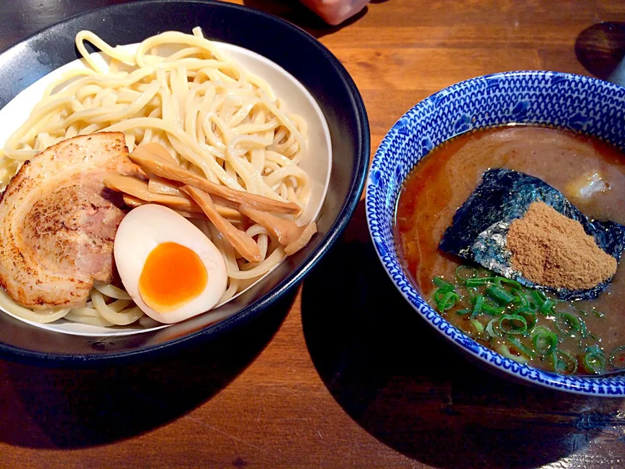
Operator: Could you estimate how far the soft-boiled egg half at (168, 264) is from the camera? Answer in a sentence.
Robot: That's 0.261 m.
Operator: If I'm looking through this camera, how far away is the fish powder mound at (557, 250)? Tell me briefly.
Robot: Looks like 0.244 m.
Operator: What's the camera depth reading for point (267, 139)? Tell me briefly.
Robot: 0.316 m or so.
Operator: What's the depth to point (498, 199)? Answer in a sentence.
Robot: The depth is 0.264 m.
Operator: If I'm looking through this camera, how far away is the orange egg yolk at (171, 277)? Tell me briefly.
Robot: Maybe 0.259 m.
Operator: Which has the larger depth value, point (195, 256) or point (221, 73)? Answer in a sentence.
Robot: Point (221, 73) is the more distant one.
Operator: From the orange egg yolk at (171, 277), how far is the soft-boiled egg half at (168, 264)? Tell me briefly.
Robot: Approximately 0.006 m.
